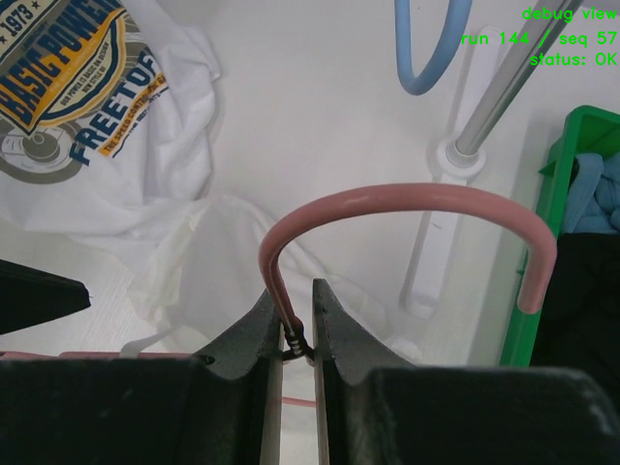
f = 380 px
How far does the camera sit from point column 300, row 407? approximately 379 millimetres
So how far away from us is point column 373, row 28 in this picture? approximately 499 millimetres
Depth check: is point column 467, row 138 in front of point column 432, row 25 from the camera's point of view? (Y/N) Y
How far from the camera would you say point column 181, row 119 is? approximately 435 millimetres
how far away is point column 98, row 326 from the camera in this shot approximately 399 millimetres
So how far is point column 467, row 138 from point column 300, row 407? approximately 319 millimetres
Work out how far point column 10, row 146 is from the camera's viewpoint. approximately 363 millimetres
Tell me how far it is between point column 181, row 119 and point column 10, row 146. approximately 167 millimetres
